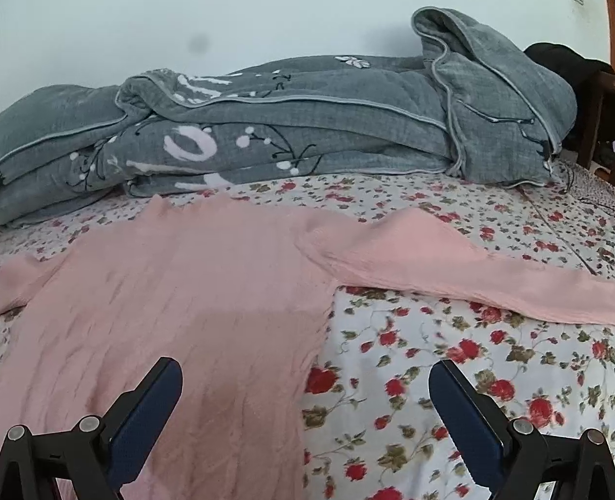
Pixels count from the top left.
How distant is the pink knit sweater at pixel (182, 295) from the surface at (48, 247)? Give it in cm. Round it. Just the number.
Answer:
38
distance the surface at (132, 290) and the grey quilt at pixel (275, 123)
Give it in cm. Round it. Just the number.
Answer:
34
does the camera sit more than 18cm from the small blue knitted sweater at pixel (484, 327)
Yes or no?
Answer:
Not in frame
camera-to-surface at (174, 140) minus camera-to-surface at (297, 226)? Give it in cm. Round it. Just the number.
Answer:
10
Range to the floral bed sheet at pixel (397, 363)? Give it in cm. Round it. Just the number.
Answer:
18
